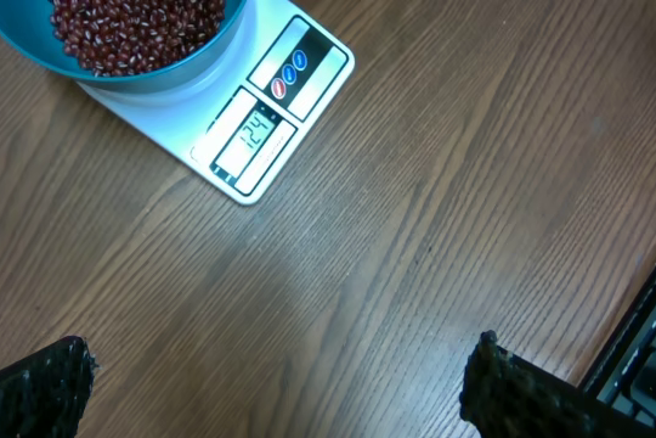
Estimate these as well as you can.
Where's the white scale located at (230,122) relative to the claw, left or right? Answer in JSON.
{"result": "left"}
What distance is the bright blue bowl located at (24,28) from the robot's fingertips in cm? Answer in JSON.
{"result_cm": 26.6}
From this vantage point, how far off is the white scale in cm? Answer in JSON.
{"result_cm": 30.0}
